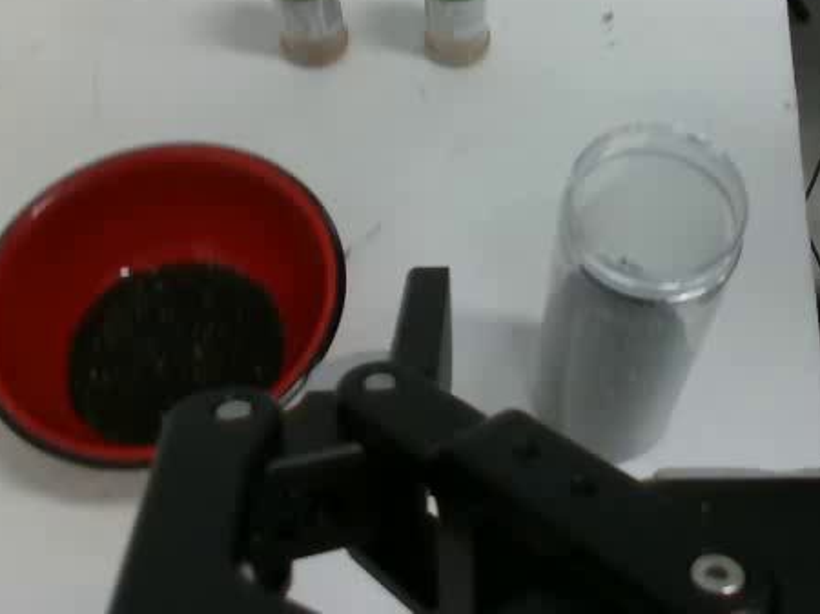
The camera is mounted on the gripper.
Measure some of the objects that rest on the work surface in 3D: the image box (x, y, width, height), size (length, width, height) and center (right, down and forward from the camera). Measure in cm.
clear plastic jar: [534, 124, 213, 337], [6.0, 5.9, 17.8], [8.5, 0.6, 43.6] cm

